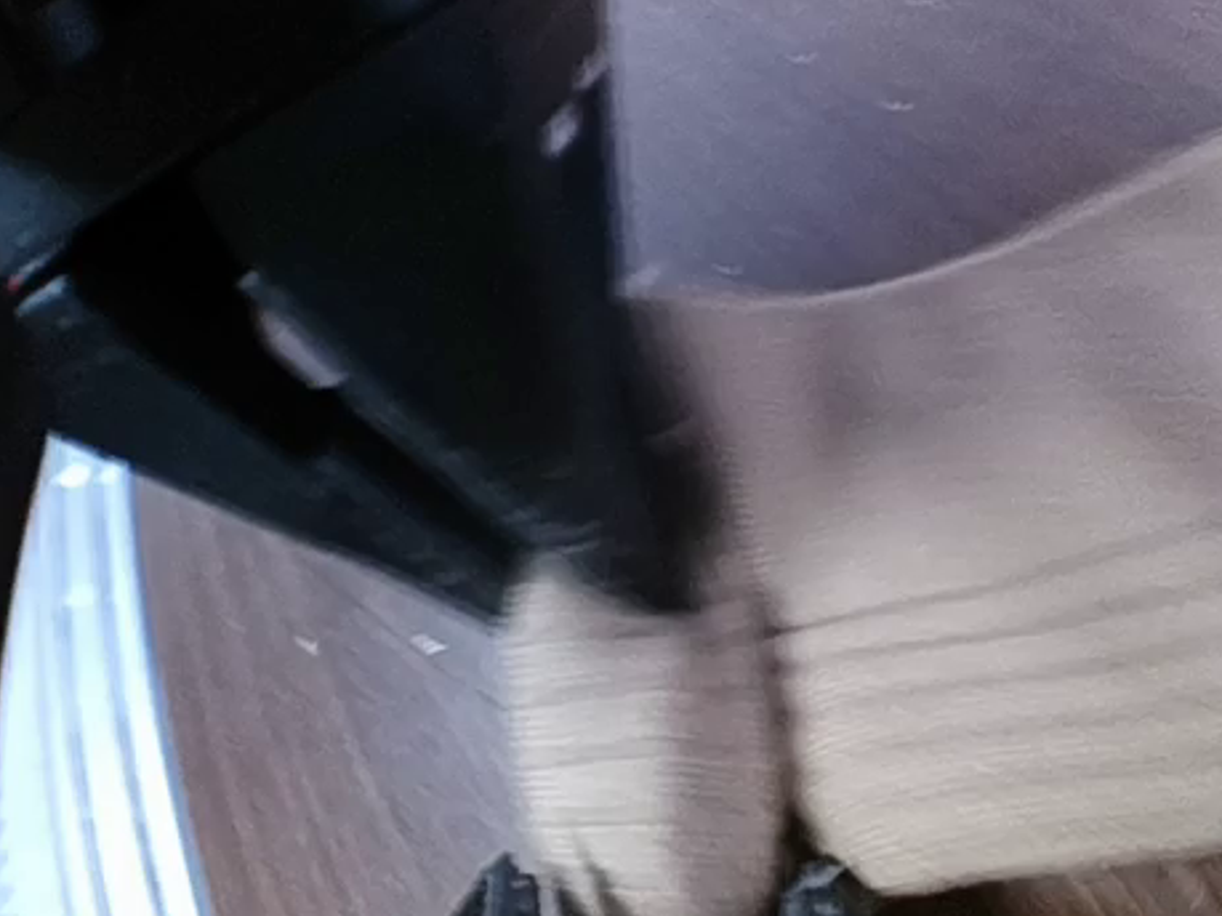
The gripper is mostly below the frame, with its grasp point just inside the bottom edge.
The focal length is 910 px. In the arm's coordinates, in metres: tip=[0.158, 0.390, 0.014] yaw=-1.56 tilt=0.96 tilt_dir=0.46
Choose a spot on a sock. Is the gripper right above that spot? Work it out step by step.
Sock: at (1116, 584)
Where the gripper would land: (664, 901)
Offset right in the image ≈ 0.052 m
Offset up in the image ≈ 0.029 m
Image right, in the arm's axes = (cos(yaw), sin(yaw)) = (cos(-1.56), sin(-1.56)) = (0.011, -1.000)
Image up, in the arm's axes = (-sin(yaw), cos(yaw)) = (1.000, 0.011)
Move = offset right × image right + offset up × image up = 0.052 × (0.011, -1.000) + 0.029 × (1.000, 0.011) = (0.030, -0.052) m
Goal = tip + move = (0.158, 0.390) + (0.030, -0.052) = (0.188, 0.338) m
Length of the move = √(0.030² + (-0.052)²) = 0.060 m
Lined up (within 0.02 m)? 0.060 ≥ 0.02, so no
